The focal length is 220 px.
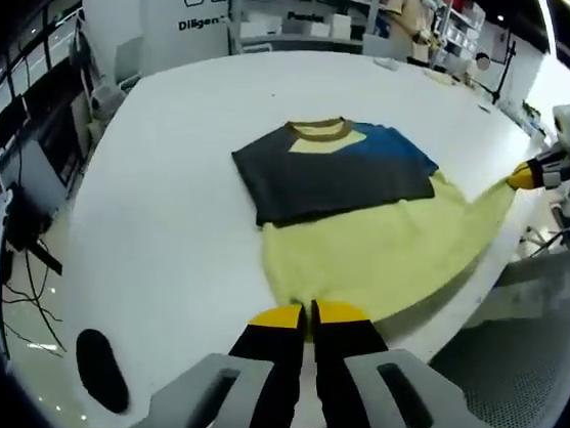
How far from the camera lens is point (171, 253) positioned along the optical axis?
0.768 ft

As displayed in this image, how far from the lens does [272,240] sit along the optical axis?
0.804 ft

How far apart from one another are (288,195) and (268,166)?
64mm

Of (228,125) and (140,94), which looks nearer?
(228,125)

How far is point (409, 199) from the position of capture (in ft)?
0.952

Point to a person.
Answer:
(413, 9)

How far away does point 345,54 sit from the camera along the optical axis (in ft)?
3.009

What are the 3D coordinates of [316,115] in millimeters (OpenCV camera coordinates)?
(65, -212, 429)

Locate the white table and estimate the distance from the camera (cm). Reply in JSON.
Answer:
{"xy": [179, 194], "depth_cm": 28.9}

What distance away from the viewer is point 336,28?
1666mm

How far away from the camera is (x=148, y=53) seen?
1511 millimetres

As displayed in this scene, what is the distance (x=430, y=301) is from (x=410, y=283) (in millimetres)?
46

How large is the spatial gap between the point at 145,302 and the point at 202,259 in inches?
3.53

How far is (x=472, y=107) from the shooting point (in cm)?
71.1

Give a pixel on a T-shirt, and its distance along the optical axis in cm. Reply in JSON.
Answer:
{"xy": [382, 246], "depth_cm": 24.3}

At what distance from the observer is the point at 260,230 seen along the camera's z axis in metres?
0.258

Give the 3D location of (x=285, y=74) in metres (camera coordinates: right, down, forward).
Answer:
(-0.010, -0.454, 0.605)

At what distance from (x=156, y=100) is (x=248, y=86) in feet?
0.940

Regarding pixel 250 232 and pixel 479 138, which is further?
pixel 479 138

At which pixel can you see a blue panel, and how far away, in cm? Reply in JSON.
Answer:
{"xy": [393, 143], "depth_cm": 37.1}

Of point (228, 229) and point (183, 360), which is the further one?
point (228, 229)
